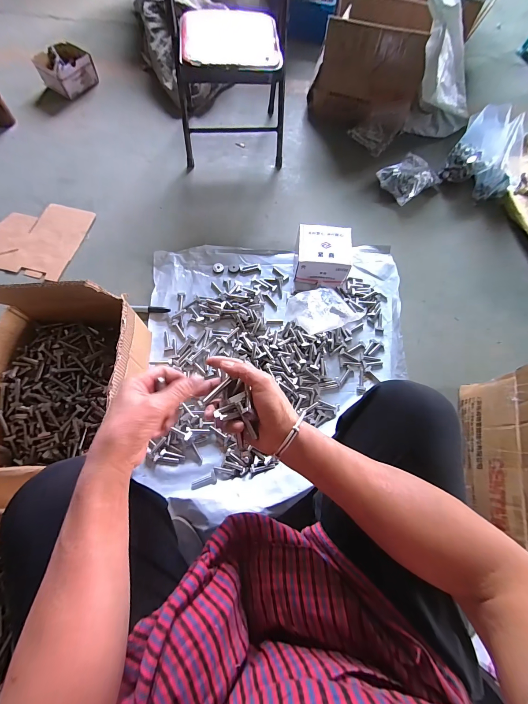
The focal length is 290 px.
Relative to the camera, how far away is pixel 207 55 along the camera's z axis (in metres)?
0.797

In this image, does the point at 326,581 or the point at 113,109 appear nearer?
the point at 326,581

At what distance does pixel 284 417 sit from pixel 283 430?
13 mm

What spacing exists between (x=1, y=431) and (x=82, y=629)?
1.722 ft

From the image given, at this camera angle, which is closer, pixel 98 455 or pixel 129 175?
pixel 98 455

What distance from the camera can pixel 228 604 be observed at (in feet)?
0.976

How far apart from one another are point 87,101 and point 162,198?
0.652 metres

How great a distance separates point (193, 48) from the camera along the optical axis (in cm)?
80.3

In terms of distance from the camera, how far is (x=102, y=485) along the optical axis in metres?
0.258

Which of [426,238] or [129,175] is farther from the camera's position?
[129,175]

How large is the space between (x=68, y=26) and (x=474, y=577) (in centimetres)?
211.6

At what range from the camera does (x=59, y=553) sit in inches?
9.35

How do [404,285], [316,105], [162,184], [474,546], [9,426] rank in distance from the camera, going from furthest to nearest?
1. [316,105]
2. [162,184]
3. [404,285]
4. [9,426]
5. [474,546]

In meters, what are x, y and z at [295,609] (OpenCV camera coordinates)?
(0.033, 0.270, 0.307)

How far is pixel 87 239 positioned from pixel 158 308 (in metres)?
0.330

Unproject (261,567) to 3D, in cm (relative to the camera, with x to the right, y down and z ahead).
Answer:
(-0.3, 24.4, 33.2)

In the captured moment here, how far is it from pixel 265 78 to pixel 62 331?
867 mm

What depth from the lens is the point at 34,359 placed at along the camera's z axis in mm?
629

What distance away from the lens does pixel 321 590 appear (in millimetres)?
308

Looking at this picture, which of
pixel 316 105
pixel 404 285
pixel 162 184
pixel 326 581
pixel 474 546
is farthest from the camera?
pixel 316 105

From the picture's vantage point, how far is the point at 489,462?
1.913 ft

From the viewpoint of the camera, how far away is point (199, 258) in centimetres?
86.1

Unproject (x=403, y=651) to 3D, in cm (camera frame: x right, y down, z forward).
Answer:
(13.4, 28.8, 28.1)
